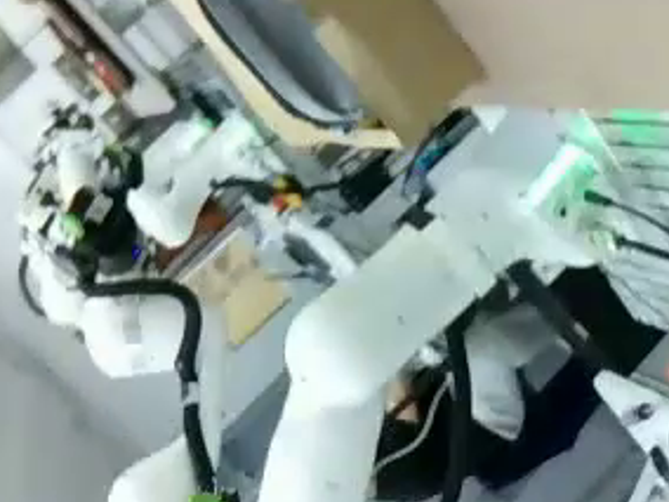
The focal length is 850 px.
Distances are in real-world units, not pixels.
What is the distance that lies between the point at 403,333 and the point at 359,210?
1656 mm

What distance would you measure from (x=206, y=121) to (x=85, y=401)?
4.04 meters

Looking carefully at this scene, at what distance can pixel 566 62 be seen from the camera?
50.8 centimetres

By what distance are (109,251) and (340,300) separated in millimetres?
301

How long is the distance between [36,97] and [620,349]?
5141 mm

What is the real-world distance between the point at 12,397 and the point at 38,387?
630 millimetres

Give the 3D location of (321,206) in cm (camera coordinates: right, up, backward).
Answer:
(-4.0, 13.1, -251.9)

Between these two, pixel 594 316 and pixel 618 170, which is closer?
pixel 618 170

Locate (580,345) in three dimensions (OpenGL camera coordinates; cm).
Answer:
(72.7, -27.9, -246.5)

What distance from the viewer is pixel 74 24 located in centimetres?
241.8

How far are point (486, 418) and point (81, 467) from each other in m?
3.12

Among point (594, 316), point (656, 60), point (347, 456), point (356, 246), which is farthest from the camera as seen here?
point (356, 246)

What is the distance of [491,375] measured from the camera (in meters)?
2.89

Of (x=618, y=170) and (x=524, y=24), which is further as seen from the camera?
(x=618, y=170)

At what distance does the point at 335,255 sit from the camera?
8.595 ft

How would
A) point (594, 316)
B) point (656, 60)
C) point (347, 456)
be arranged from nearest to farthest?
point (656, 60)
point (347, 456)
point (594, 316)

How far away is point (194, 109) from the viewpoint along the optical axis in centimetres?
284.9

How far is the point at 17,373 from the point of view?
567.1 centimetres

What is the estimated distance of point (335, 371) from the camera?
33.02 inches

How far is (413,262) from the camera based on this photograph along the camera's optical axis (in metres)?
0.88

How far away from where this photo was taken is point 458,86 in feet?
1.98

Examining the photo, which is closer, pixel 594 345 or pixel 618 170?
pixel 618 170

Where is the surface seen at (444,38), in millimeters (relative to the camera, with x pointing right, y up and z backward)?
(75, 150, -592)
